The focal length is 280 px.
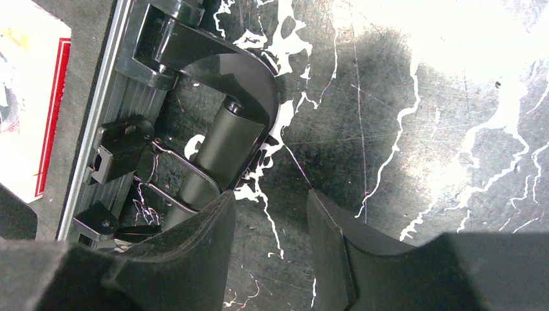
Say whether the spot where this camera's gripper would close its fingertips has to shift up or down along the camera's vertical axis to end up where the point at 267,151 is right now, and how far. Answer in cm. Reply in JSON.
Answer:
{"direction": "up", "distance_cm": 2.3}

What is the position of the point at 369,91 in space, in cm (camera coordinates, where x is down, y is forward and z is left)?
(-3.1, 12.8, -4.3)

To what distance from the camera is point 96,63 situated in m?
0.103

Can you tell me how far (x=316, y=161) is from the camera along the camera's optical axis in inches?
5.77

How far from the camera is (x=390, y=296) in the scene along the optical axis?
0.054 m

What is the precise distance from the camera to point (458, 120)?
121 millimetres

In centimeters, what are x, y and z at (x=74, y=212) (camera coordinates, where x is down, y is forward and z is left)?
(2.7, 13.9, 10.0)

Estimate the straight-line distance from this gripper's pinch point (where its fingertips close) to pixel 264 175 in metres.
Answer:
0.014

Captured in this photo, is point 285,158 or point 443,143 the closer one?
point 443,143

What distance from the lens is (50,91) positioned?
11.0 centimetres

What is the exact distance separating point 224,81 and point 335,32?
0.054 m

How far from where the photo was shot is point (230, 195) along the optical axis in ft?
0.443

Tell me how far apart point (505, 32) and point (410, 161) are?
61 millimetres

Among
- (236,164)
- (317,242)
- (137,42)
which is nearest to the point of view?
(137,42)

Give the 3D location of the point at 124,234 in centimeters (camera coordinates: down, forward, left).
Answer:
(4.3, 15.8, 8.5)

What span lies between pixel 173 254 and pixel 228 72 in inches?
2.94

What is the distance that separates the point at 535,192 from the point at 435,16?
8.7 cm

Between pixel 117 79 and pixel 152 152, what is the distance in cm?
3.7

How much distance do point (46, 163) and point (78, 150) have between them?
21 mm

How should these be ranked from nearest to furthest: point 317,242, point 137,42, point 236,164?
point 137,42 < point 317,242 < point 236,164

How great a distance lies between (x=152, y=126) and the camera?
14.8cm

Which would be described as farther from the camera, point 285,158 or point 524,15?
point 285,158

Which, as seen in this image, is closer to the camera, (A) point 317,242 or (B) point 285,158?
(A) point 317,242

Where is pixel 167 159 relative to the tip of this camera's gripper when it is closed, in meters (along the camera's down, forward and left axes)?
(-0.018, 0.027, 0.066)

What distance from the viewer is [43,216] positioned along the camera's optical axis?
0.146 meters

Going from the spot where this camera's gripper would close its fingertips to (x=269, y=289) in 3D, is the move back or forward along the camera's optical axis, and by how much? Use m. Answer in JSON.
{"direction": "forward", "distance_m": 0.037}

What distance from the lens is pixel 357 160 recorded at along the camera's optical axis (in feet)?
0.458
